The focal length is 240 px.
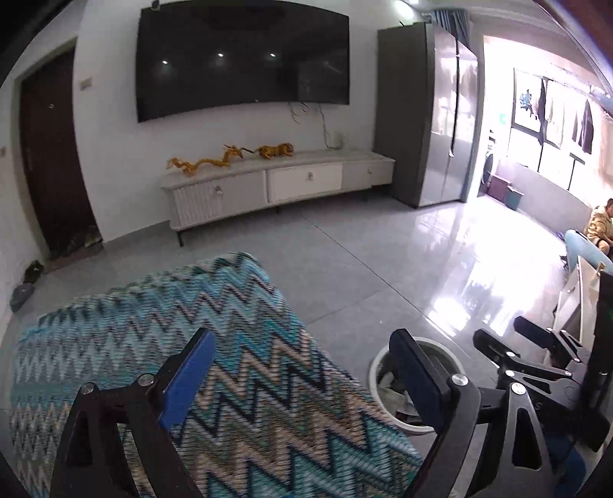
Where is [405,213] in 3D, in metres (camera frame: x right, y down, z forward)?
(0.835, -0.431, 1.764)

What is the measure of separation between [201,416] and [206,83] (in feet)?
5.242

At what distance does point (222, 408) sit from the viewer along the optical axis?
0.212 m

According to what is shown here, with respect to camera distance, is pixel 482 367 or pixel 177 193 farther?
pixel 177 193

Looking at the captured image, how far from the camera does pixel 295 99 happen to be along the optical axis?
1.374 m

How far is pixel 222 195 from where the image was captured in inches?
51.50

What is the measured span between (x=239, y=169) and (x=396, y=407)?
1389mm

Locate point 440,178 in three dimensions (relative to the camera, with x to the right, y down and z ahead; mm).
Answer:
(1238, -795, 1760)

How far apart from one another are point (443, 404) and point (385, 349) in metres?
0.481

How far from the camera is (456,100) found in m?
1.329

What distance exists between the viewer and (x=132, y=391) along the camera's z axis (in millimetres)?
58

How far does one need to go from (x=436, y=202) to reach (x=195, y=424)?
234.7 centimetres

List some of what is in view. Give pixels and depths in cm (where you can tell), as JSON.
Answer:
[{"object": "dark door", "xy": [54, 153]}, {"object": "zigzag-patterned cloth", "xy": [239, 377], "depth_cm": 24.6}, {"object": "big dark television", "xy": [243, 58]}, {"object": "tall grey cupboard", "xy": [418, 115], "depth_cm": 142.6}, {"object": "long pale cabinet", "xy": [276, 184], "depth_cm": 146.2}]

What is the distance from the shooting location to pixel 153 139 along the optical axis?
43.22 inches

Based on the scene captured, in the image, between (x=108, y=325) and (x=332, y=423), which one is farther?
(x=108, y=325)

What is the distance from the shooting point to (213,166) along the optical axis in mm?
1342

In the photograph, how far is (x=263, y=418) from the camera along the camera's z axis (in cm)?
20.6

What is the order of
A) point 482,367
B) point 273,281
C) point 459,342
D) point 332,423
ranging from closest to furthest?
point 332,423 → point 482,367 → point 459,342 → point 273,281
